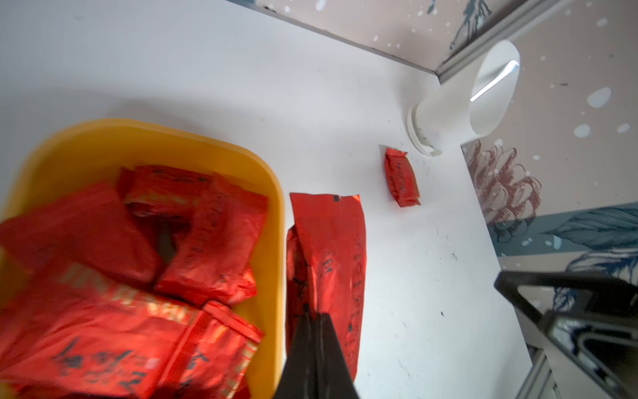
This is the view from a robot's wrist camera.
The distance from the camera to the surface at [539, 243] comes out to 0.545 metres.
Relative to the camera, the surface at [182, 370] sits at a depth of 0.161 metres.
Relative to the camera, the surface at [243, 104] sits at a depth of 0.287 metres.
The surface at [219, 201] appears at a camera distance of 0.180 metres.
